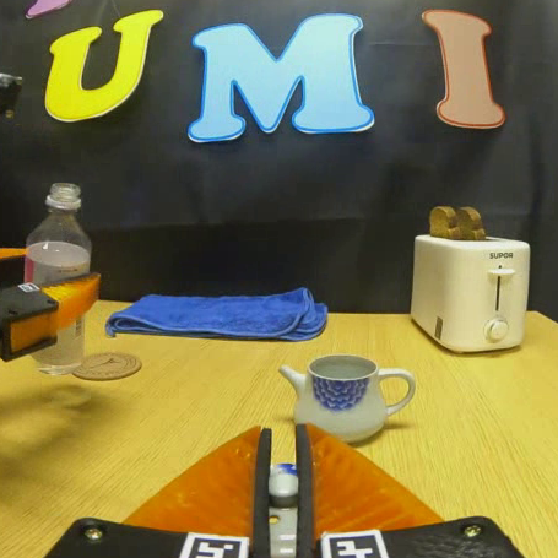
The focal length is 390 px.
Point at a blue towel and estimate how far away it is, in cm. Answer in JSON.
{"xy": [280, 317], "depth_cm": 58.4}
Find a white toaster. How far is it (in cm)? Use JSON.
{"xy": [470, 271], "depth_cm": 44.7}
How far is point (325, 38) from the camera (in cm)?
65.3
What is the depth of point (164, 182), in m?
0.715
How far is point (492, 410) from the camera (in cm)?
31.8
